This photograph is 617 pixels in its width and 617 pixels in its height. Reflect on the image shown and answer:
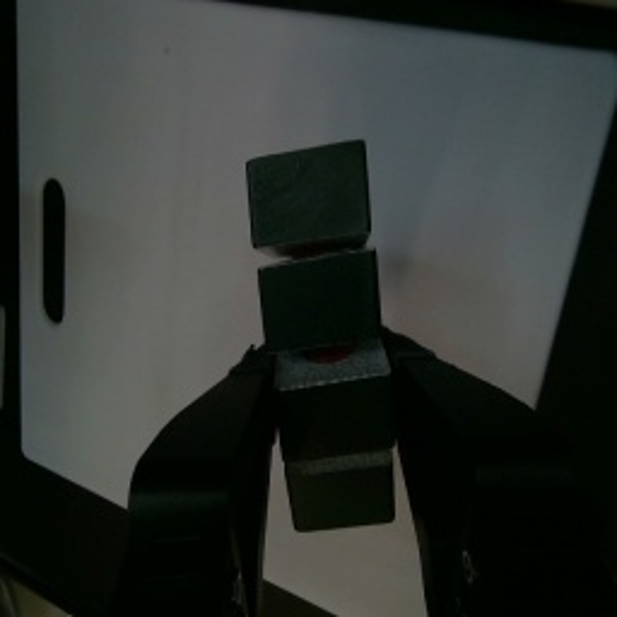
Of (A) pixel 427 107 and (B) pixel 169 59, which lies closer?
(A) pixel 427 107

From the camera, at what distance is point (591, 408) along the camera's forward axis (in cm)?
19.8

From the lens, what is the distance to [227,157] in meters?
0.24

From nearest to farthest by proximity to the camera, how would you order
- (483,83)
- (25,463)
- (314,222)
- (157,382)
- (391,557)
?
(314,222)
(483,83)
(391,557)
(157,382)
(25,463)

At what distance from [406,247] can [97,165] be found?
0.22m

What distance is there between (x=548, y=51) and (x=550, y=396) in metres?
0.13

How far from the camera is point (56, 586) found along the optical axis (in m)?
0.34

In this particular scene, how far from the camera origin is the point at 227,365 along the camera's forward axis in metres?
0.26

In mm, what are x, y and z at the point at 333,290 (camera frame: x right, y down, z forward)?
(7, -4, 111)

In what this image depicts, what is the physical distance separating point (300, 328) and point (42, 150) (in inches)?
10.87

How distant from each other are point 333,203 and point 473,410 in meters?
0.06

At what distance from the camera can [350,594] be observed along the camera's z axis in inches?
9.92

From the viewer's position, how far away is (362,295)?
0.11m

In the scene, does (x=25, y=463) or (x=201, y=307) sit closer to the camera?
(x=201, y=307)

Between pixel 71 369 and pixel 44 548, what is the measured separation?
139 millimetres

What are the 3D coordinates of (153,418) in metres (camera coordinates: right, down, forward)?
(-0.118, 0.061, 0.281)

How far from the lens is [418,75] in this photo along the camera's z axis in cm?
20.1

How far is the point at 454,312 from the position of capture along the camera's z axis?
0.693 feet

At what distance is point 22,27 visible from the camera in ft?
0.89

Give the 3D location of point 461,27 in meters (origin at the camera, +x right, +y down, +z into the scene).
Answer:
(0.077, -0.108, 0.192)

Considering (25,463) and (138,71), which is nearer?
(138,71)

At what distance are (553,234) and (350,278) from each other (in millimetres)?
142

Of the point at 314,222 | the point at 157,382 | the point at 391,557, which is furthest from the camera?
the point at 157,382
